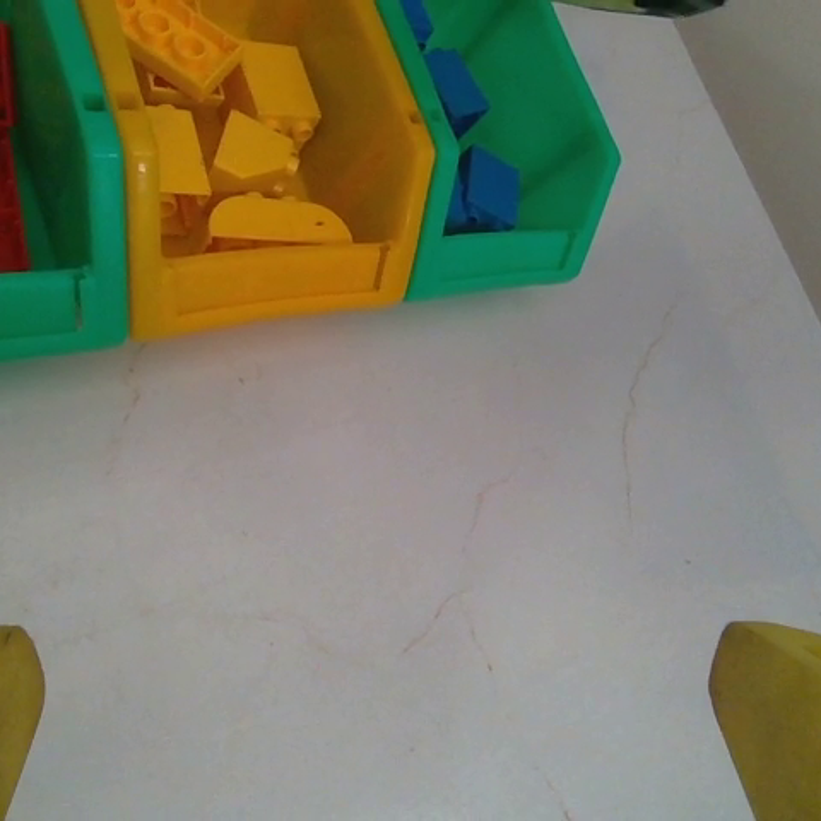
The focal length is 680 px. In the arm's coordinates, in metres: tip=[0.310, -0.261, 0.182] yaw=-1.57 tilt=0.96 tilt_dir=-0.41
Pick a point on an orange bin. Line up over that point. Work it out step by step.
Orange bin: at (269, 283)
Where the gripper would land: (129, 680)
Error right in the image ≈ 0.024 m
Error up in the image ≈ 0.139 m
Image right, in the arm's axes = (cos(yaw), sin(yaw)) = (cos(-1.57), sin(-1.57)) = (0.001, -1.000)
Image up, in the arm's axes = (-sin(yaw), cos(yaw)) = (1.000, 0.001)
Move = error right × image right + error up × image up = 0.024 × (0.001, -1.000) + 0.139 × (1.000, 0.001) = (0.139, -0.024) m
New position = tip + move = (0.310, -0.261) + (0.139, -0.024) = (0.449, -0.285) m
Length of the move = √(0.139² + (-0.024)²) = 0.141 m
Lined up before the move (within 0.02 m)? 0.141 ≥ 0.02, so no
